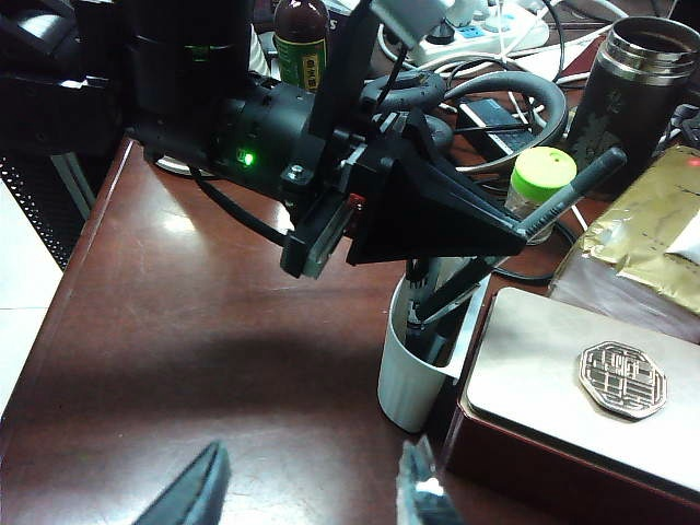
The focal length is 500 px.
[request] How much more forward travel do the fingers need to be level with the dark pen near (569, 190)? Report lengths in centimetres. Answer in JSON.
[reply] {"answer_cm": 15}
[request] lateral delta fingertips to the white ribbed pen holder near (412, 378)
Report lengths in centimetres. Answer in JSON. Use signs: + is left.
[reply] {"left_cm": -4}
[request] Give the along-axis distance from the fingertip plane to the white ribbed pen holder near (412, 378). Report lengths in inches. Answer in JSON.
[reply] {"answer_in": 6}
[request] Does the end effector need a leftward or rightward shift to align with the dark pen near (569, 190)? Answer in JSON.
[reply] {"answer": "right"}
